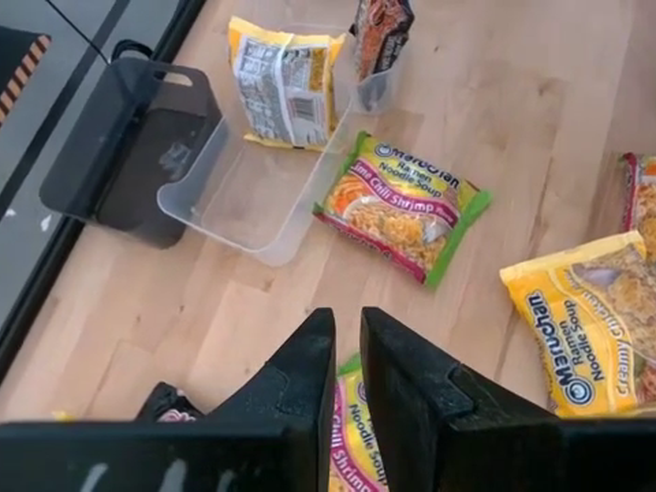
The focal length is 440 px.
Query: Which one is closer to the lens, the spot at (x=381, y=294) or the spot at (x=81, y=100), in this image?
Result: Of the spot at (x=381, y=294) and the spot at (x=81, y=100), the camera is closer to the spot at (x=381, y=294).
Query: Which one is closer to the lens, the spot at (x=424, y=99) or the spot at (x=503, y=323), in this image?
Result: Of the spot at (x=424, y=99) and the spot at (x=503, y=323), the camera is closer to the spot at (x=503, y=323).
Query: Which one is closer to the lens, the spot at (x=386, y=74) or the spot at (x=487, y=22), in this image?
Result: Of the spot at (x=386, y=74) and the spot at (x=487, y=22), the camera is closer to the spot at (x=386, y=74).
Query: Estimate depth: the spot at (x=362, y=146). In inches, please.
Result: The distance between the lens and the spot at (x=362, y=146) is 18.7 inches.
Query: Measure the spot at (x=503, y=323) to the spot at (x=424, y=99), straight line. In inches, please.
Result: The segment joining the spot at (x=503, y=323) and the spot at (x=424, y=99) has a length of 10.4 inches.
